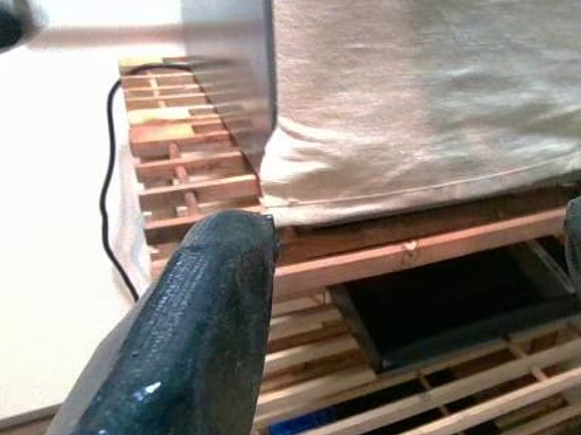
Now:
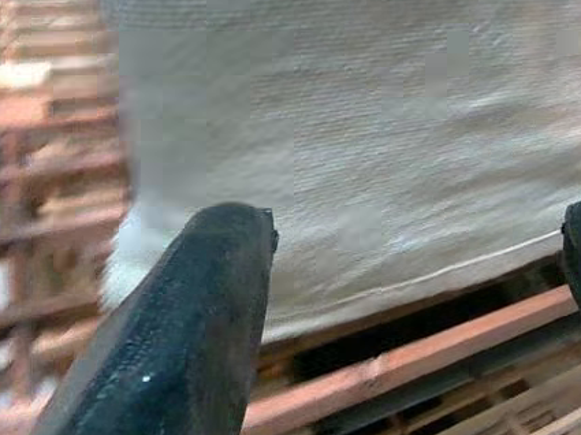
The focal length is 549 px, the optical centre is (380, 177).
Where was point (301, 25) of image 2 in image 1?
[364, 24]
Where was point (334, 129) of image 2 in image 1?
[381, 81]
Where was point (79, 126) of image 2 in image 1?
[214, 138]
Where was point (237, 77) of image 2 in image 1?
[335, 50]
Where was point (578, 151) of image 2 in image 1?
[531, 109]
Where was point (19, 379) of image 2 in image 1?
hidden
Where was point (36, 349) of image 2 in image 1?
hidden
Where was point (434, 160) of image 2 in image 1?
[437, 105]
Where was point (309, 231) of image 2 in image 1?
[370, 141]
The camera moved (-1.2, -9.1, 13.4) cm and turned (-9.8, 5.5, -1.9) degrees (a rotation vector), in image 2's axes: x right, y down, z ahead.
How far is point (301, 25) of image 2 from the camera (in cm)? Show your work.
Match in image 1: (364, 24)
Lens distortion: small
Corrected for the turn = (364, 24) rotated by (9.8, -5.5, 1.9) degrees = (315, -86)
Disparity in y = -86 − 25 = -111 px
Pixels from centre = -86 − 177 = -263 px
Depth = (focal length × move down − pixels from centre × move ahead) ÷ disparity = (549 × (-9.1) − (-263) × 13.4) ÷ (-111) = (-4995.9 − (-3524.2)) ÷ (-111) = -1471.7 ÷ (-111) = 13.3 cm
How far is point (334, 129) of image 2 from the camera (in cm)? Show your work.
Match in image 1: (381, 81)
Lens distortion: small
Corrected for the turn = (381, 81) rotated by (9.8, -5.5, 1.9) degrees = (332, -21)
Disparity in y = -21 − 129 = -150 px
Pixels from centre = -21 − 177 = -198 px
Depth = (focal length × move down − pixels from centre × move ahead) ÷ disparity = (549 × (-9.1) − (-198) × 13.4) ÷ (-150) = (-4995.9 − (-2653.2)) ÷ (-150) = -2342.7 ÷ (-150) = 15.6 cm
